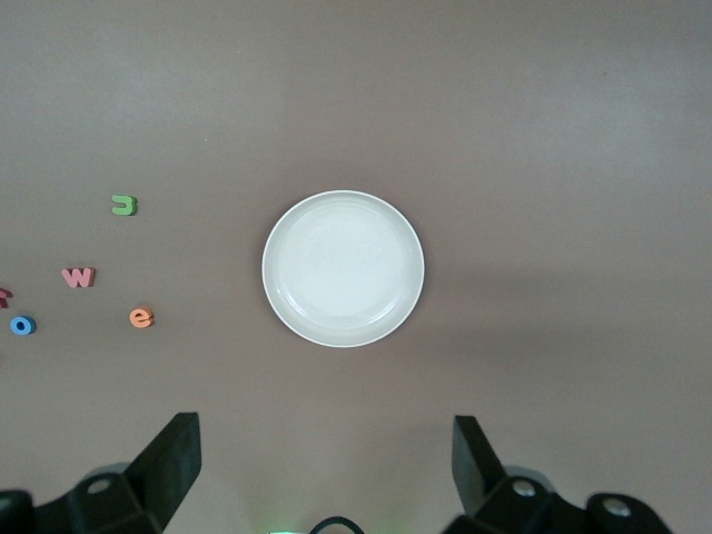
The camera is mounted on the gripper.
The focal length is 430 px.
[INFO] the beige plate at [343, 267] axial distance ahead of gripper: 38.8 centimeters
